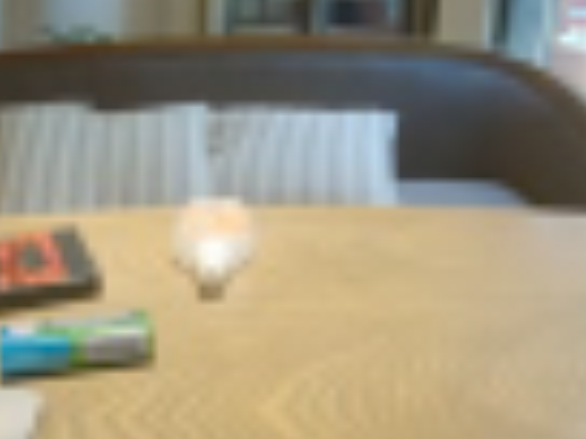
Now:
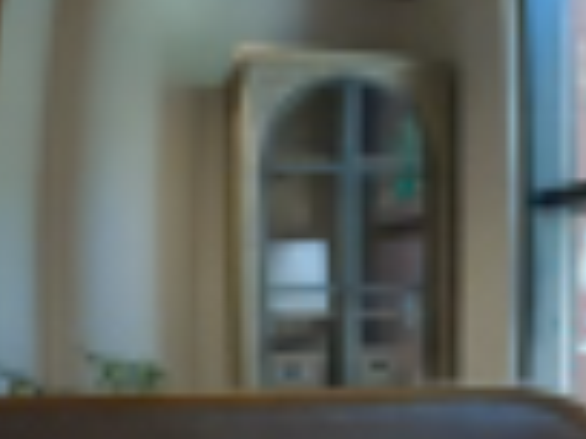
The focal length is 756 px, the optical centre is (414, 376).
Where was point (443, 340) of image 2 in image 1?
[419, 21]
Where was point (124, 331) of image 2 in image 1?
[90, 9]
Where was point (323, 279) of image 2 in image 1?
out of view
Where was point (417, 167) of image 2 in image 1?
out of view
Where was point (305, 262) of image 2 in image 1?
out of view
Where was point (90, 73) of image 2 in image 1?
out of view
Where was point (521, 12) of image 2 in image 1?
out of view
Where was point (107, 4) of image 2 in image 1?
out of view
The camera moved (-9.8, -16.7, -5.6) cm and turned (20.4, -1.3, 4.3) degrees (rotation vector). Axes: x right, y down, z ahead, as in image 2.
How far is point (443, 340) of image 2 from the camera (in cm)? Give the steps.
In image 1: (419, 21)
Lens distortion: too large to triangulate
Estimated depth ≈ 298.8 cm
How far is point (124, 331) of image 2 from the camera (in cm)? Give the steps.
In image 1: (90, 9)
Lens distortion: too large to triangulate
Estimated depth ≈ 278.0 cm
